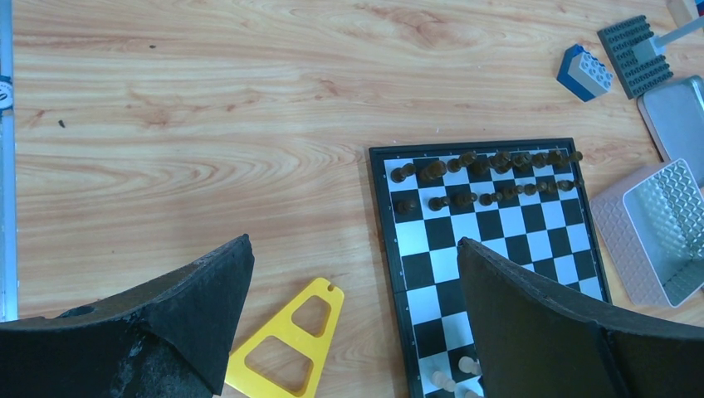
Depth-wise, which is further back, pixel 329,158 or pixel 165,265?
pixel 329,158

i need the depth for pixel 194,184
about 345 millimetres

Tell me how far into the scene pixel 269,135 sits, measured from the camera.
about 379 millimetres

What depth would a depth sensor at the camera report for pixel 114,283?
about 309 millimetres

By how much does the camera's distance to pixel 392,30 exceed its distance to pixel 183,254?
about 125 millimetres

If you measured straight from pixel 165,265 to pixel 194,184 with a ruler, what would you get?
about 80 millimetres

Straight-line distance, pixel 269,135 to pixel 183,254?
about 145 millimetres

